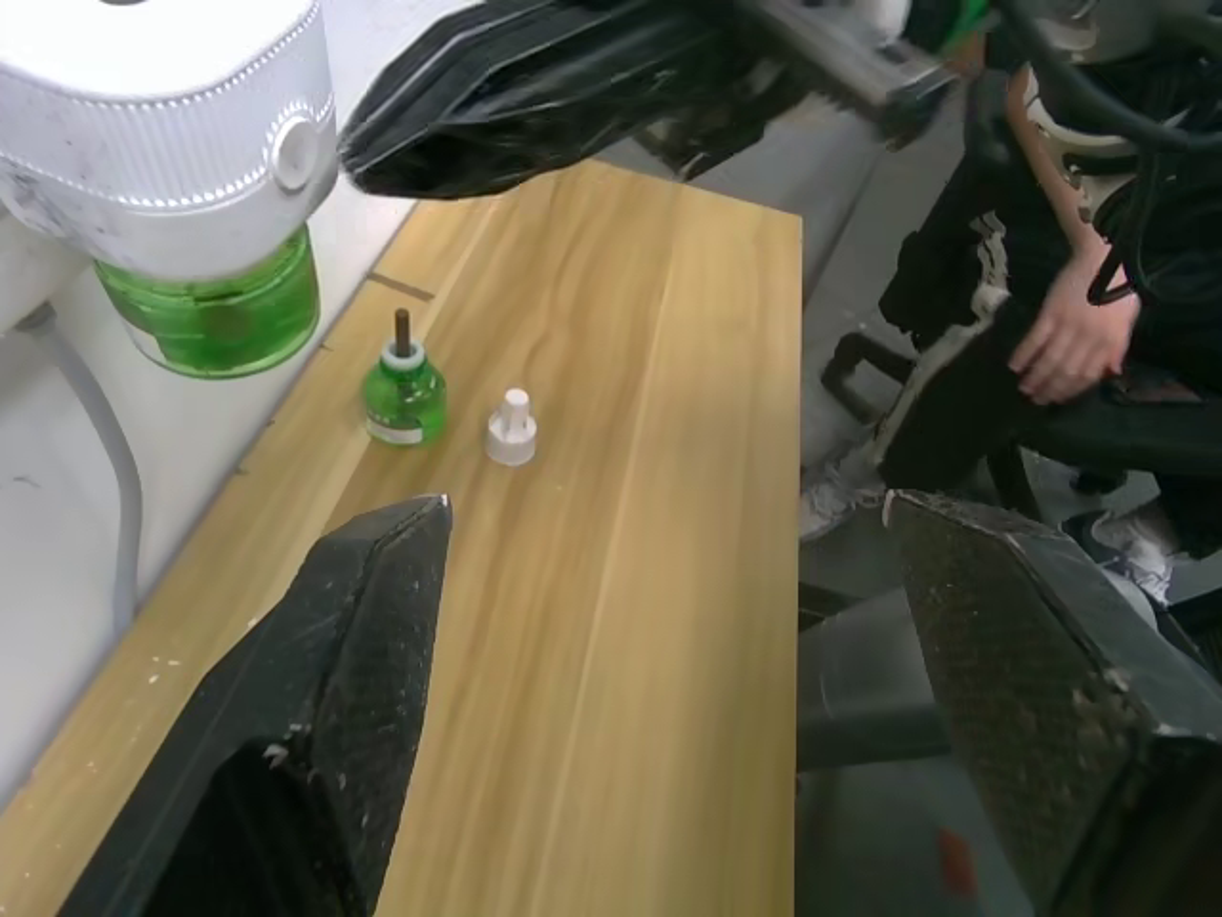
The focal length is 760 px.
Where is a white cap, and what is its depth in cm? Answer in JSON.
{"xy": [508, 426], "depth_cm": 39.0}
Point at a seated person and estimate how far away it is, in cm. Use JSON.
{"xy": [1072, 325], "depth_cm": 78.9}
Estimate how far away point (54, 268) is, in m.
0.177
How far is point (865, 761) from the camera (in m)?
0.481
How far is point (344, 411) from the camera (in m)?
0.405
